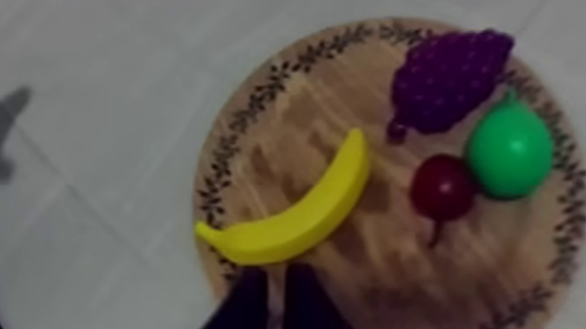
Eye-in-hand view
<question>If I'm looking through this camera, how far away is the surface at 220,157? Measure in m. A rough figure will do.</question>
<answer>0.44 m</answer>
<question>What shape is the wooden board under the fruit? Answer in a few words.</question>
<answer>Round, like a disc</answer>
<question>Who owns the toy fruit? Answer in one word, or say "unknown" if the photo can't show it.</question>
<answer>Unknown</answer>
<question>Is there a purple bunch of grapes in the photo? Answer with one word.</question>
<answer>Yes</answer>
<question>Which is at less depth: the surface at 258,44 or the banana near 294,210?</question>
<answer>the banana near 294,210</answer>
